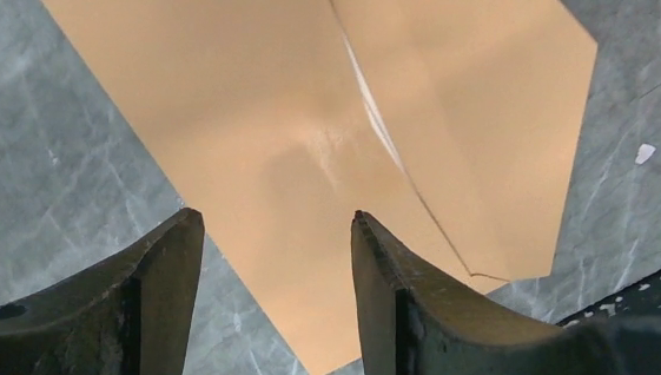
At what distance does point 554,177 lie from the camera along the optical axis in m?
0.240

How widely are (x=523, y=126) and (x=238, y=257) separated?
0.136 m

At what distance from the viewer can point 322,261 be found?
0.763 ft

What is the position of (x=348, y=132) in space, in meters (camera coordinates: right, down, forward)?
(0.007, -0.023, 0.208)

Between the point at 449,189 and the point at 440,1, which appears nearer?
the point at 440,1

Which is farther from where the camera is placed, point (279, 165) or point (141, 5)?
point (279, 165)

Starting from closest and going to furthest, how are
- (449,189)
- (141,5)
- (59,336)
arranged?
(59,336), (141,5), (449,189)

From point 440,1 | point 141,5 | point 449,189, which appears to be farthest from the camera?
point 449,189

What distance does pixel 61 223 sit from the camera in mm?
202

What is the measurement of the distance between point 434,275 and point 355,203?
12.5 centimetres

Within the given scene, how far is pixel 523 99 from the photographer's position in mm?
219

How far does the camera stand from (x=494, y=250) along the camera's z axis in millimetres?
250

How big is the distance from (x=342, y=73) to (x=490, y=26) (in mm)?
62

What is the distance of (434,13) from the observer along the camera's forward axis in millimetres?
195

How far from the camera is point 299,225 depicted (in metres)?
0.222

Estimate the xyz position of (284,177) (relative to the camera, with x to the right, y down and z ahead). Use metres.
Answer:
(-0.019, -0.004, 0.211)

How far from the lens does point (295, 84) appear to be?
0.195 metres

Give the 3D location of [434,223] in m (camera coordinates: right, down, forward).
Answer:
(0.046, 0.016, 0.235)

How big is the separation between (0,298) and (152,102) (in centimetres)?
11.2

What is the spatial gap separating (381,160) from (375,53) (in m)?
0.045

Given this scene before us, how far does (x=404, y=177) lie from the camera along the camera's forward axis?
0.222 meters

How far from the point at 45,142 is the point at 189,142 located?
0.178 feet

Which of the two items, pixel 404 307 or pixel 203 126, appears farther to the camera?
pixel 203 126
